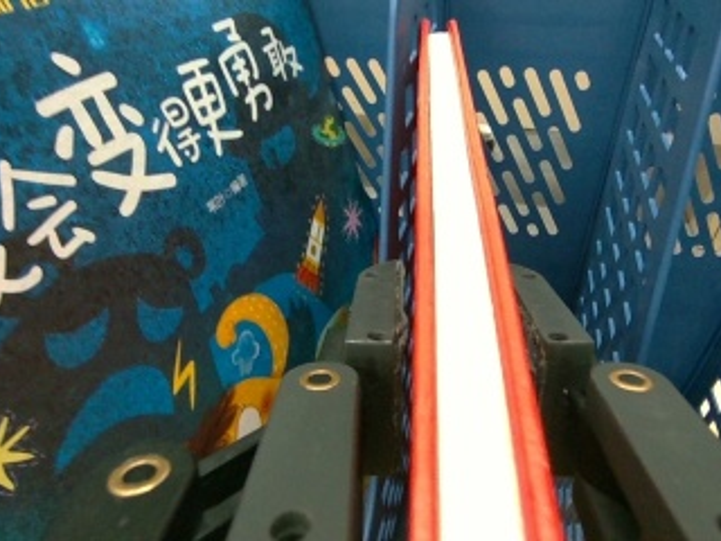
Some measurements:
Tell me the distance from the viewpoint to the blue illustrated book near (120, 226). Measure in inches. 5.4
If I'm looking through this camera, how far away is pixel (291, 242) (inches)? 8.1
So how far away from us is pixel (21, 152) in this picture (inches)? 4.6
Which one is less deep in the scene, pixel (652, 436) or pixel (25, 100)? pixel (652, 436)
